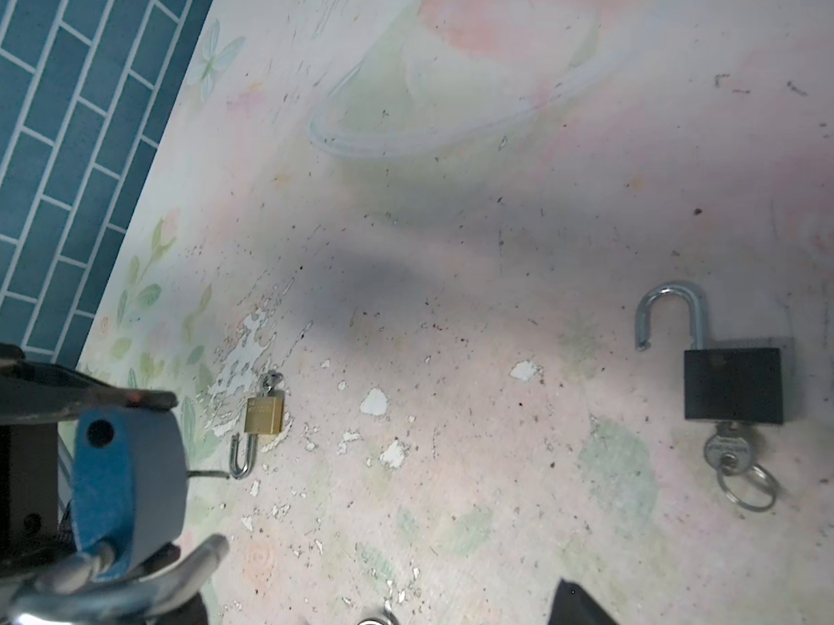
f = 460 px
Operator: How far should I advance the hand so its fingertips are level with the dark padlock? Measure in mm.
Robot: About 99mm, forward only.
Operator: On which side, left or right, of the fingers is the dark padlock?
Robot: I'd say right.
